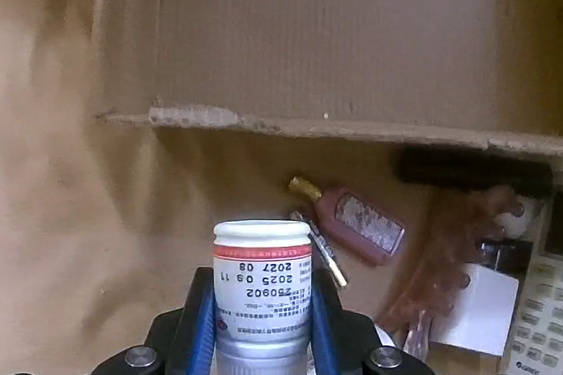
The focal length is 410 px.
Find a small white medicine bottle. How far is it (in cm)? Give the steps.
Position in the image: (261, 304)
Edge pixels: (215, 308), (309, 308)
Apparent span = 309 - 215 = 94 px
Real span ≈ 2.3 cm
Distance = focal length × real span / apparent span = 410 × 2.3 / 94 = 10.0 cm
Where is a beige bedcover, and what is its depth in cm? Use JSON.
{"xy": [15, 186], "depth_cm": 17.3}
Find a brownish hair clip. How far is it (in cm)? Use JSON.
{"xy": [439, 272], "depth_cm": 18.8}
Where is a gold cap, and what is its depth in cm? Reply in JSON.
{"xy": [305, 188], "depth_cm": 19.1}
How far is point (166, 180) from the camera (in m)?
0.18
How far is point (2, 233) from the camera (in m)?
0.17
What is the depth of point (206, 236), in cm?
18.1
